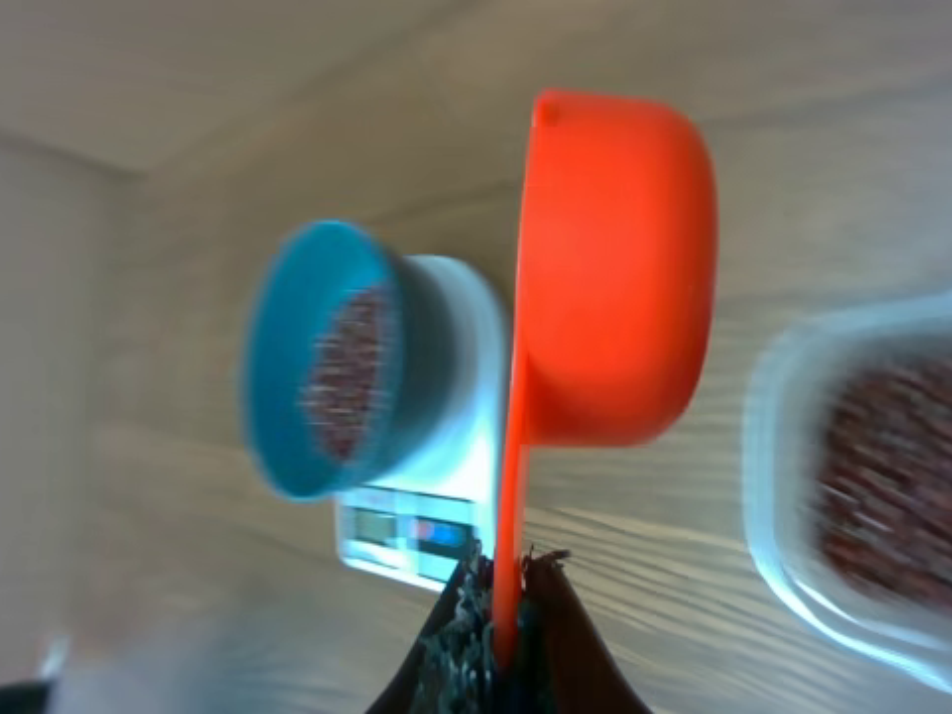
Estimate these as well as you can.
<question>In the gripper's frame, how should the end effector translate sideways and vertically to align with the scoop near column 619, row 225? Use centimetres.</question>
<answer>Shift 1.4 centimetres right and 4.9 centimetres up.</answer>
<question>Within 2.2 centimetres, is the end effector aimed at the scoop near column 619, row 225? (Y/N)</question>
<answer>N.</answer>
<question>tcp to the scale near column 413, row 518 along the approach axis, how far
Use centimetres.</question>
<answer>27.2 centimetres more.</answer>
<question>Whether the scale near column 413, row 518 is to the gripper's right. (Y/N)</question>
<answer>N.</answer>
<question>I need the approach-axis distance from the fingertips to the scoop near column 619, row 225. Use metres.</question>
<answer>0.021 metres forward.</answer>
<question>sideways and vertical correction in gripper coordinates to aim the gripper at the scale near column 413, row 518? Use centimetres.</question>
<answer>Shift 7.6 centimetres left and 20.7 centimetres down.</answer>
